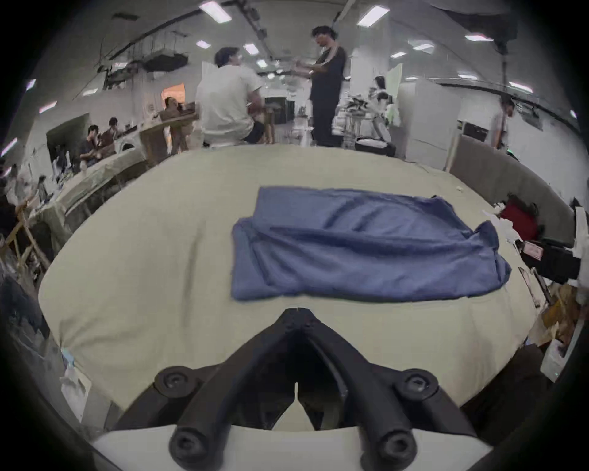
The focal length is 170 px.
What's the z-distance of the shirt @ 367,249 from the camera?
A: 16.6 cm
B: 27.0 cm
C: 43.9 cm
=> B
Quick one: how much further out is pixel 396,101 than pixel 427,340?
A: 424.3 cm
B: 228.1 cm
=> B
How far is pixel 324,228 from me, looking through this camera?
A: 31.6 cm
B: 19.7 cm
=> A
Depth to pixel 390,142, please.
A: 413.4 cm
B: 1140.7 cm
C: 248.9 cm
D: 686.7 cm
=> C
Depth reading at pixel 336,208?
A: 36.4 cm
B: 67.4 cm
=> A
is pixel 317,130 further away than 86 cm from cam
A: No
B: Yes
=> B
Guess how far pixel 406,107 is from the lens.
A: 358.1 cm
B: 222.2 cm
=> B
